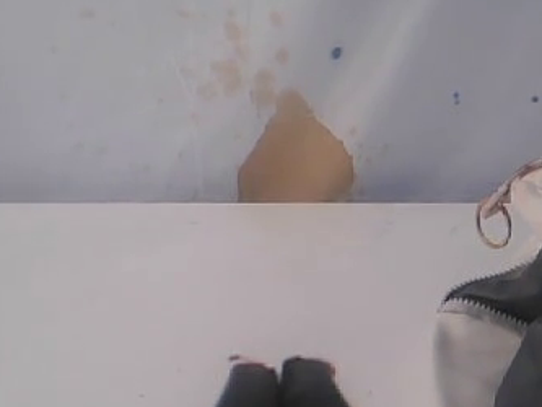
Operator: Which is farther out, the spot at pixel (498, 365) or the spot at pixel (523, 49)? Answer in a sentence.
Robot: Out of the spot at pixel (498, 365) and the spot at pixel (523, 49), the one further from the camera is the spot at pixel (523, 49).
Operator: Find the distance between the partly unzipped grey zipper at (510, 306) and the camera. Answer in a sentence.
Robot: Along the camera's viewing axis, the partly unzipped grey zipper at (510, 306) is 49.9 cm out.
Operator: Looking at this photo, what's the depth of the spot at pixel (144, 8)? Answer in a sentence.
Robot: The image puts the spot at pixel (144, 8) at a depth of 72.4 cm.
Operator: I need the actual distance from the partly unzipped grey zipper at (510, 306) to the spot at pixel (173, 227), not the on-screen one. Answer in a sentence.
Robot: In the real scene, the partly unzipped grey zipper at (510, 306) and the spot at pixel (173, 227) are separated by 32.3 cm, point to point.
